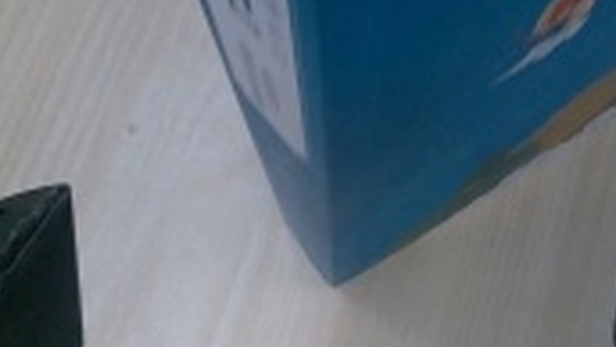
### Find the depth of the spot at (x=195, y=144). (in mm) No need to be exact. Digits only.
258

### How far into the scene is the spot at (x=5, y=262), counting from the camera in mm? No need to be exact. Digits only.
79

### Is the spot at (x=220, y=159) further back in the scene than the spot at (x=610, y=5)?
yep

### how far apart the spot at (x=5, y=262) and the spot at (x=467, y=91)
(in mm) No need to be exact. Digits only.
89

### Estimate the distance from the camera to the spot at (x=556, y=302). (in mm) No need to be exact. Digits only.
243

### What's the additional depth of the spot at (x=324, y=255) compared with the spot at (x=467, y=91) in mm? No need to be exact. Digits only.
64

